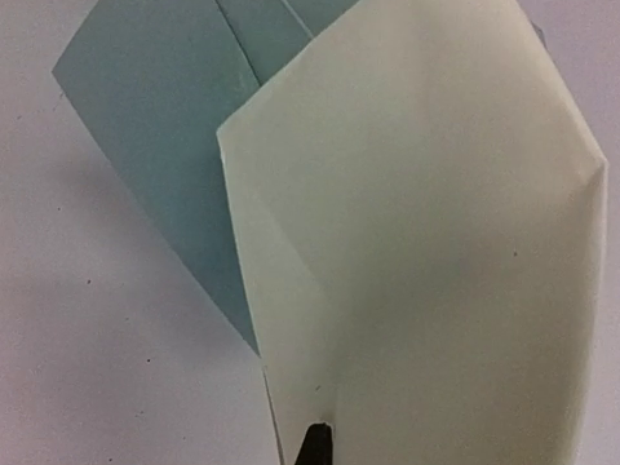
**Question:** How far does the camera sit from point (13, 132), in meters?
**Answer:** 0.330 meters.

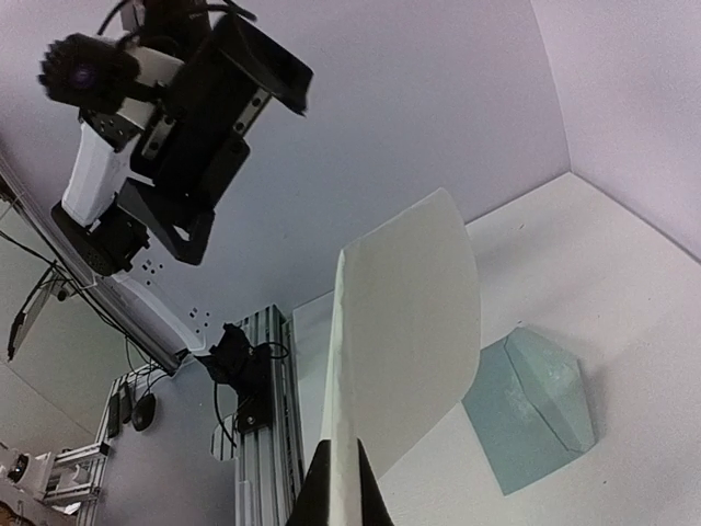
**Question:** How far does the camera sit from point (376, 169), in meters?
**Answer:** 0.685 meters.

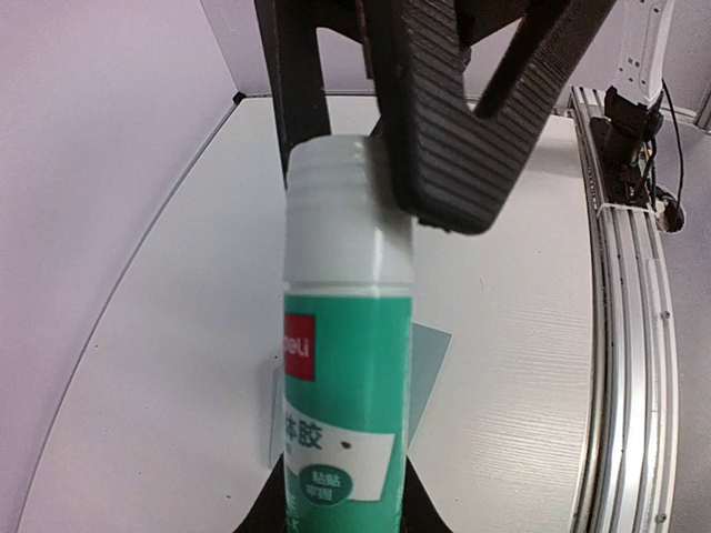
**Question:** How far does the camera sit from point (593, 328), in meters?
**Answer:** 0.384 meters.

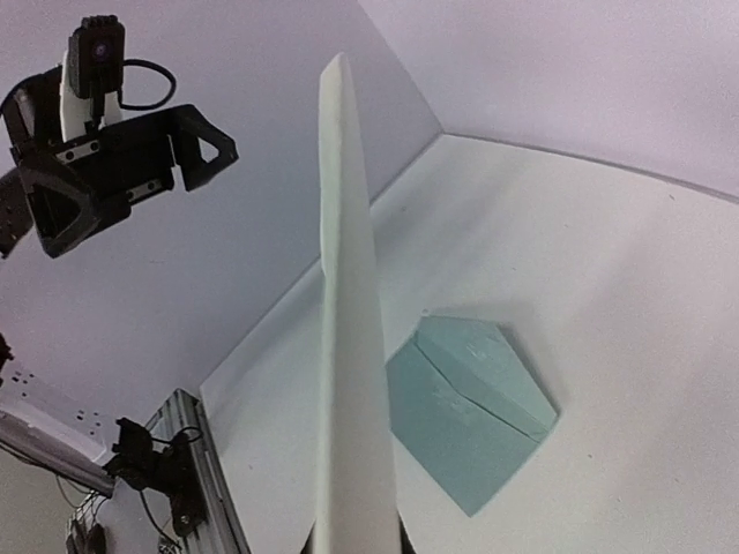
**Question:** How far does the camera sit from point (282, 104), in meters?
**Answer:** 0.608 meters.

